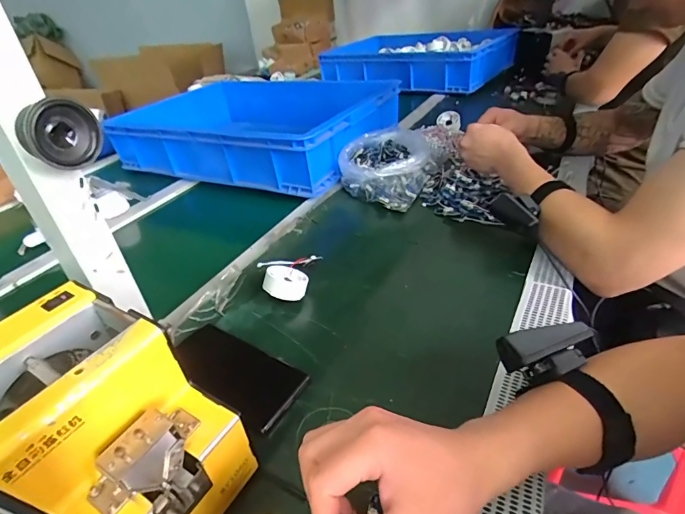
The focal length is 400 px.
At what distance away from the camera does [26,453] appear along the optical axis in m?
0.23

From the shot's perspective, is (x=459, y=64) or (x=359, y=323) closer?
(x=359, y=323)

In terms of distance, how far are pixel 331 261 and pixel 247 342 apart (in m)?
0.18

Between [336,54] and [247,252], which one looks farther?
[336,54]

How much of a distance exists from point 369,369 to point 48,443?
272mm

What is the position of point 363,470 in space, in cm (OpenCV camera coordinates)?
(1.2, 12.5, 23.3)

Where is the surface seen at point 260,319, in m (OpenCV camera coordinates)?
(-0.102, 0.077, 0.497)

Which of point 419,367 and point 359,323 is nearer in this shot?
point 419,367

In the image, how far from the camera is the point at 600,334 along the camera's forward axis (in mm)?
588

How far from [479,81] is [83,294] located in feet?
4.09

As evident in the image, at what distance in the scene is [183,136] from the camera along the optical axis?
0.81m

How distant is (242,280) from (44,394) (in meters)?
0.31

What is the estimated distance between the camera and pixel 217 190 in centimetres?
88.3

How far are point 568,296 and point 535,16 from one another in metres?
1.50

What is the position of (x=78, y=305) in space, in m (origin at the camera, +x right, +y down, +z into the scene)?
(-0.212, 0.039, 0.321)

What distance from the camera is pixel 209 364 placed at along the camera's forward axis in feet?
1.46

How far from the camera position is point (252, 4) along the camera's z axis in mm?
2435

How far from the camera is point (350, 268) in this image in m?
0.57

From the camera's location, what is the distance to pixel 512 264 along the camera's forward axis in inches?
21.50

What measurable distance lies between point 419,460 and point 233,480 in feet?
0.53

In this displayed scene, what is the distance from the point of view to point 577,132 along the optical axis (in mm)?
772

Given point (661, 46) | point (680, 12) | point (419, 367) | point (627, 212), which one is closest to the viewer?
point (419, 367)

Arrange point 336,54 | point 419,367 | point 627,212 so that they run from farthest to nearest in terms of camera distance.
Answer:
point 336,54 > point 627,212 > point 419,367
